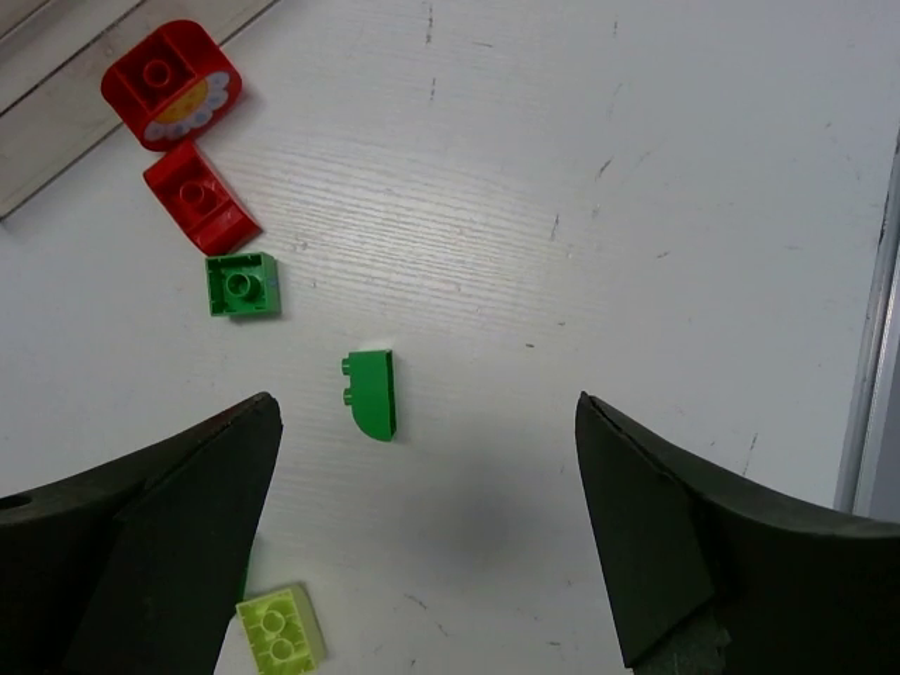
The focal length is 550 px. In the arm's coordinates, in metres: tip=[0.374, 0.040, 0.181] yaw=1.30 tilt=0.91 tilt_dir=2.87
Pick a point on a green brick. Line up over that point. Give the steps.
Green brick: at (279, 622)
Where the gripper would land: (439, 381)
Gap right in the image ≈ -0.088 m
Gap up in the image ≈ -0.133 m
Image right, in the arm's axes = (cos(yaw), sin(yaw)) = (cos(1.30), sin(1.30)) = (0.267, 0.964)
Image up, in the arm's axes = (-sin(yaw), cos(yaw)) = (-0.964, 0.267)
Move = gap right × image right + gap up × image up = -0.088 × (0.267, 0.964) + (-0.133) × (-0.964, 0.267) = (0.105, -0.120) m
Goal = tip + move = (0.374, 0.040) + (0.105, -0.120) = (0.479, -0.080) m
Length of the move = √(0.105² + (-0.120)²) = 0.159 m
Lined up before moving (within 0.02 m)? 0.159 ≥ 0.02, so no
